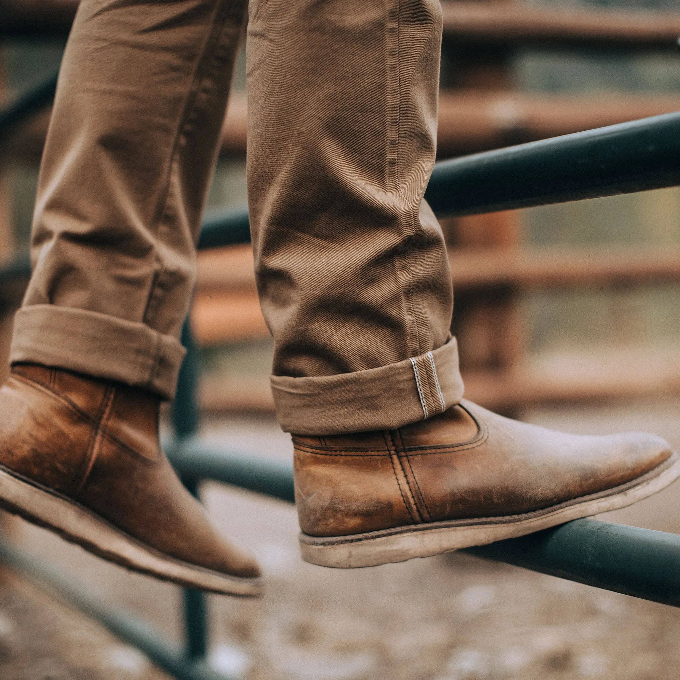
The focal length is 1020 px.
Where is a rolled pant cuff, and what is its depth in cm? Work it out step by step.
Position in the image: (370, 395)
Endpoints: (277, 413), (461, 379)
Size in pixels = sqrt((461 - 277)^2 + (413 - 379)^2) = 187 px
Actual size ≈ 15.5 cm
Distance from the camera = focal length * actual size / size in pixels = 1020 * 15.5 / 187 = 84.5 cm
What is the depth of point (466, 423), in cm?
89.5
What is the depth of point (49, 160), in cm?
97.0
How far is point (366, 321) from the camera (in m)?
0.840
